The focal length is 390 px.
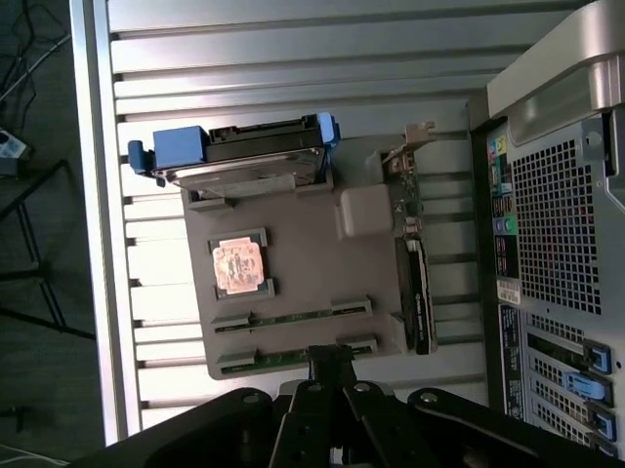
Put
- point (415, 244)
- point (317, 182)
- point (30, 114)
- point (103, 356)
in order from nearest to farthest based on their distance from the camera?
point (415, 244), point (317, 182), point (103, 356), point (30, 114)

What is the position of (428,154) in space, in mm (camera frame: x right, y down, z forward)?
(113, -82, 372)

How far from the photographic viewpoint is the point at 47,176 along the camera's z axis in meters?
1.175

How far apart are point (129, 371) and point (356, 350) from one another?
0.725 feet

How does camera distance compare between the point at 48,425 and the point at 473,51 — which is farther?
the point at 48,425

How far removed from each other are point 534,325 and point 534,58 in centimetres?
20.7

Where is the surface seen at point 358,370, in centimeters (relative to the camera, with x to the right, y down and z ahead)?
(4.6, 12.6, 36.8)

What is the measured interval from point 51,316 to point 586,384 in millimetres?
1377

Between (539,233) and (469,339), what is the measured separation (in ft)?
0.437

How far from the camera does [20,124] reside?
1196 mm

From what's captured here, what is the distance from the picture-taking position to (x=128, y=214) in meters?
0.369

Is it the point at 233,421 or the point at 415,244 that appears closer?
the point at 233,421

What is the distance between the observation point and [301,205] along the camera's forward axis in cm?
36.2

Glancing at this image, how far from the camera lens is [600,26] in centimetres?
20.6

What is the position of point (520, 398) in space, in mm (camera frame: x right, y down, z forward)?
(195, 149, 356)

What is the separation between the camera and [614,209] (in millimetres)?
213

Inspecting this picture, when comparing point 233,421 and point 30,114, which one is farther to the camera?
point 30,114

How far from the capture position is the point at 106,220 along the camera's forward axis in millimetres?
373

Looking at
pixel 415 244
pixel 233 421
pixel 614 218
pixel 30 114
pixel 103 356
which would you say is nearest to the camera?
pixel 233 421

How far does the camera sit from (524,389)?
354 mm

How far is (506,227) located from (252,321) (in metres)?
0.241

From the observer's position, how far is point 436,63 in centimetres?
37.2

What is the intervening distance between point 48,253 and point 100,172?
104.2cm
